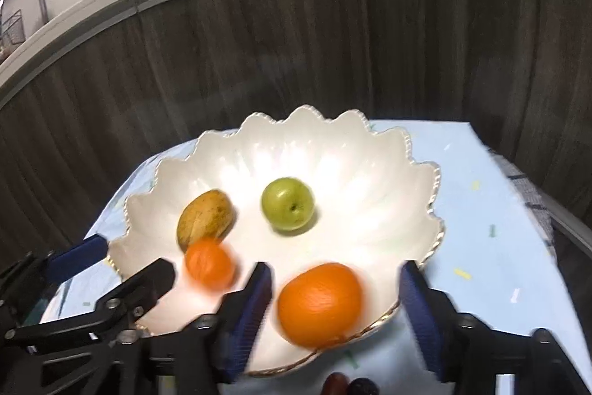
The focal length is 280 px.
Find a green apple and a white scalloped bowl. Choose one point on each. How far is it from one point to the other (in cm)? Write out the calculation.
Green apple: at (286, 199), depth ≈ 23.2 cm
White scalloped bowl: at (377, 221), depth ≈ 24.5 cm
Offset across the image ≈ 8.1 cm
Depth offset = 24.5 - 23.2 = 1.3 cm
Total distance = √(offset across the image² + depth offset²) = √(8.1² + 1.3²) = 8.2 cm
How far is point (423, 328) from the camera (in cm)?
8.2
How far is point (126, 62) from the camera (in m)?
0.35
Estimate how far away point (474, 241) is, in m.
0.23
